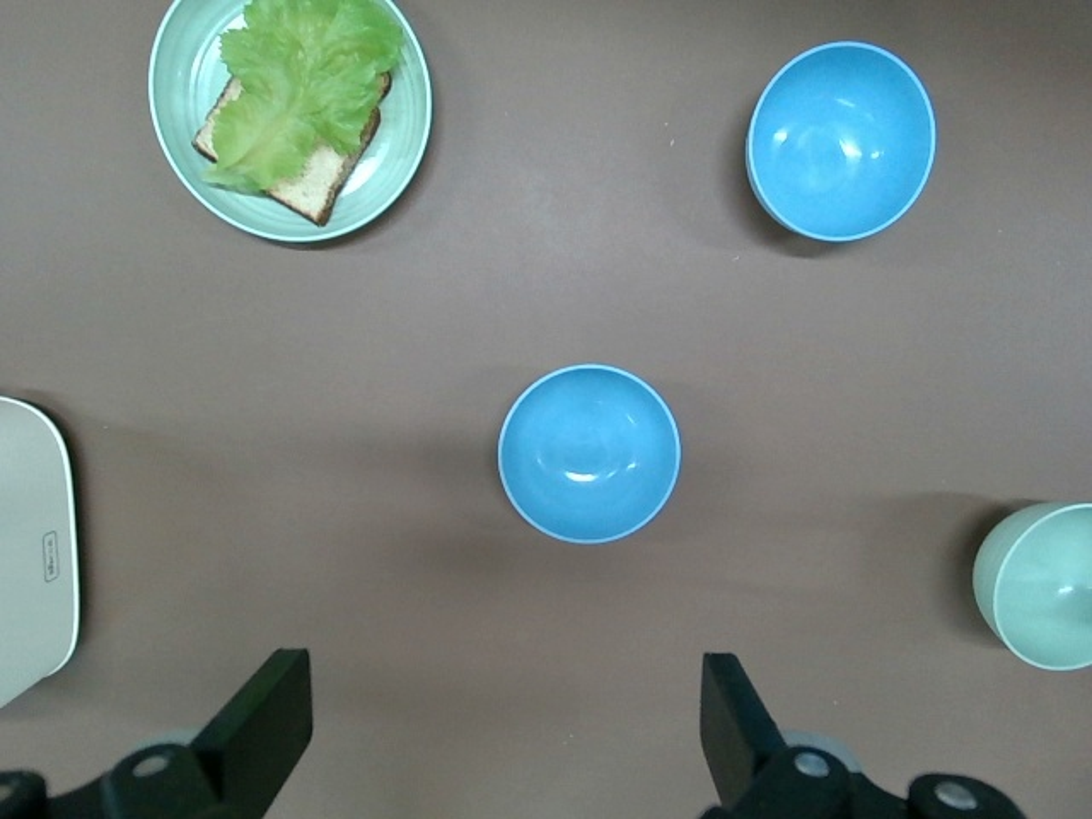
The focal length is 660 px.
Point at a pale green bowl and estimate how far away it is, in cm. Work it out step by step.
Position in the image: (1033, 563)
Opposite edges: (1032, 507), (1032, 662)
Size in the image = 662 - 507 = 155 px
Physical size: about 12.8 cm
Depth = focal length * physical size / size in the image = 660 * 12.8 / 155 = 54.5 cm
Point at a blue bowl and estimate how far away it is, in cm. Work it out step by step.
Position in the image: (843, 127)
Opposite edges: (754, 112), (929, 170)
Size in the image = sqrt((929 - 754)^2 + (170 - 112)^2) = 184 px
Physical size: about 13.2 cm
Depth = focal length * physical size / size in the image = 660 * 13.2 / 184 = 47.3 cm
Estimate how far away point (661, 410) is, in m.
0.49
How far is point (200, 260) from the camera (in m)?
0.51
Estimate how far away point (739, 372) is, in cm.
53.2
